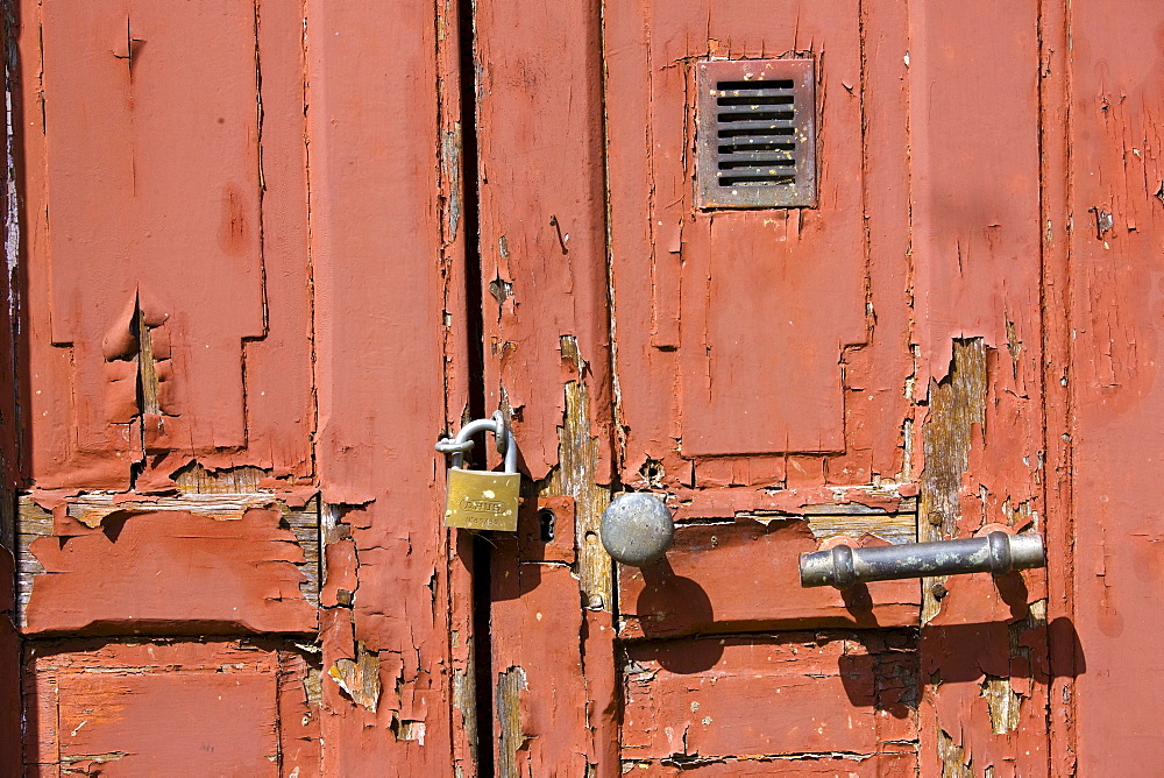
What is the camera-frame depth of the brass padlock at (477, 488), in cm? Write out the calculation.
Opposite edges: (496, 410), (510, 532)
Physical size parallel to the image plane ≈ 7.1 cm
Size in pixels = √((510 − 496)² + (532 − 410)²) = 123 px
Focal length ≈ 3590 px
Depth = focal length × physical size / size in pixels = 3590 × 7.1 / 123 = 207.2 cm
